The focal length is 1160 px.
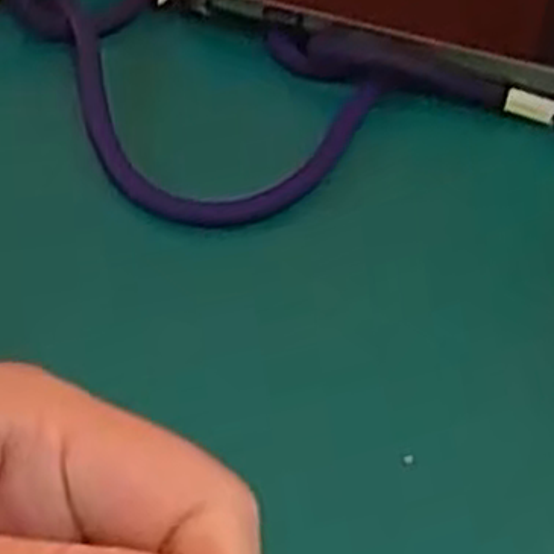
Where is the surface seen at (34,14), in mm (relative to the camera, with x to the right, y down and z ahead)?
(-85, -92, 410)

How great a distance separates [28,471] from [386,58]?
246mm

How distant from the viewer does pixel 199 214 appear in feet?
1.17

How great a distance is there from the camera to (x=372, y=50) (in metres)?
0.39

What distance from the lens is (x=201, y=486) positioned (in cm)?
18.2

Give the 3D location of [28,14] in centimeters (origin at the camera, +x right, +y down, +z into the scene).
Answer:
(-8.8, -9.2, 41.1)

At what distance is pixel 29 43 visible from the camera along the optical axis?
1.355ft

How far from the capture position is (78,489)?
7.11 inches

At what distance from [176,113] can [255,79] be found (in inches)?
1.23

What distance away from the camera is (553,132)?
1.286ft

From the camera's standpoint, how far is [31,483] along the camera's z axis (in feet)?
0.59

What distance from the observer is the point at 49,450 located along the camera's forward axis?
0.601 ft

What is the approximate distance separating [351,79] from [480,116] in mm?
46

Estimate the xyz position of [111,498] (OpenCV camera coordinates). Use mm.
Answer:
(-26, 35, 180)

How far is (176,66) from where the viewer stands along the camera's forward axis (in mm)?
421
